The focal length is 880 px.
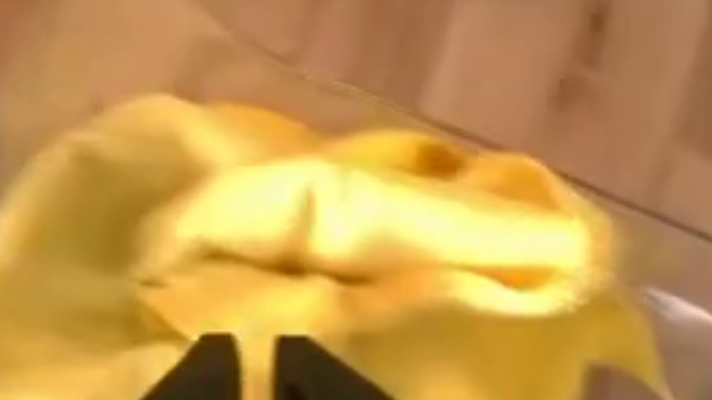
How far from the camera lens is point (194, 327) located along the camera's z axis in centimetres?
20.5

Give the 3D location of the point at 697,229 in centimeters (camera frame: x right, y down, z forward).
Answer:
(12.0, 1.1, 34.7)

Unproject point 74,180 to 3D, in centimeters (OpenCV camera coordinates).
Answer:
(-7.4, -0.5, 22.3)

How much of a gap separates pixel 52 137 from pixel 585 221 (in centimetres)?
17.2

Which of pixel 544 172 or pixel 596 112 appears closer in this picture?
pixel 544 172

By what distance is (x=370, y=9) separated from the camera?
324mm

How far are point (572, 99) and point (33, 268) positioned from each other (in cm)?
20.9

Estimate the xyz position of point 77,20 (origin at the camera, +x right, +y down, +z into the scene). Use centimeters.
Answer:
(-9.7, -6.3, 29.5)

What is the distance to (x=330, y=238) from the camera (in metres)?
0.218

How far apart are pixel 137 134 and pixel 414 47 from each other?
129 millimetres

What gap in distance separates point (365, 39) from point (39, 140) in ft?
0.395

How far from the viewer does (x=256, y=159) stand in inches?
9.03

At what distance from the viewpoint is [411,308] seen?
227 millimetres

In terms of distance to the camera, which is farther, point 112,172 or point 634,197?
point 634,197

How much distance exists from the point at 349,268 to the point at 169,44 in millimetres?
124

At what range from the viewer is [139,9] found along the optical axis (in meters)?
0.302

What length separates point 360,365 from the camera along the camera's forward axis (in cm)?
22.1

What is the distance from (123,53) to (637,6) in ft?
0.623

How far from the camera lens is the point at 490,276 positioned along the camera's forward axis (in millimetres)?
222

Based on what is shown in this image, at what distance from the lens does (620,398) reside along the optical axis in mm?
331
